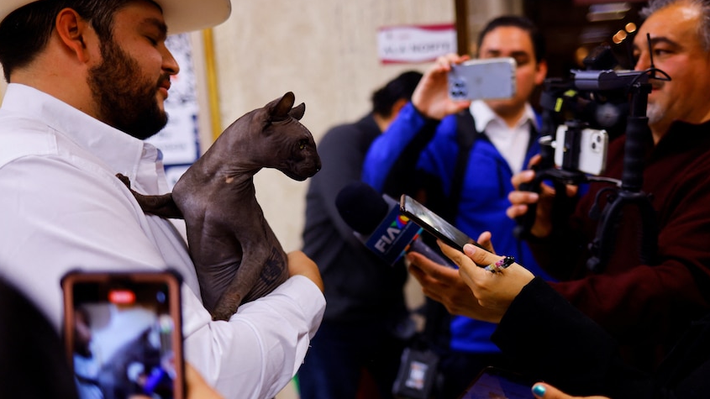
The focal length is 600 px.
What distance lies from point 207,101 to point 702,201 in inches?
43.6

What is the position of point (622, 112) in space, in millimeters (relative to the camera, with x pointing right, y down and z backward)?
(558, -182, -1257)

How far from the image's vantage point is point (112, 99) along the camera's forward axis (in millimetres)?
836

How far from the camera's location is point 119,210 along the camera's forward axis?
2.42 feet

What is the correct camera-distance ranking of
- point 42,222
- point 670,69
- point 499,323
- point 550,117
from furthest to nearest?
1. point 550,117
2. point 670,69
3. point 499,323
4. point 42,222

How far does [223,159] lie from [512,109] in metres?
1.51

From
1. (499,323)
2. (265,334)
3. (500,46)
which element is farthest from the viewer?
(500,46)

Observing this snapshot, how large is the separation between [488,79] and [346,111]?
1.30 feet

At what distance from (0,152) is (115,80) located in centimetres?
18

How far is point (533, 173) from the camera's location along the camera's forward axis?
5.33ft

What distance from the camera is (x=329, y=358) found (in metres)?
1.29

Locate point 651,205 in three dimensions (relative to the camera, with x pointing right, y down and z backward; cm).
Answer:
(59, 1, -121)

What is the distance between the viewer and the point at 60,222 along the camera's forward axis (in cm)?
66

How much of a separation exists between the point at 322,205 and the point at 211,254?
574 mm

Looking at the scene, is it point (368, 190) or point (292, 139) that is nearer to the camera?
point (292, 139)

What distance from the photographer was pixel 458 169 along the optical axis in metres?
1.95

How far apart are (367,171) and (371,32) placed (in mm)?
863

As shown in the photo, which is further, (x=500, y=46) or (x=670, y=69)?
(x=500, y=46)

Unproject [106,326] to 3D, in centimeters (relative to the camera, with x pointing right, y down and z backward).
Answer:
(-20, 10, -49)

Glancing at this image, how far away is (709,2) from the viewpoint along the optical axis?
1249 mm

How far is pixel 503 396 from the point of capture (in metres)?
1.03

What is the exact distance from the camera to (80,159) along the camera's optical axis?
2.50 feet

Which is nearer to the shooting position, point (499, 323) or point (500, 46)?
point (499, 323)
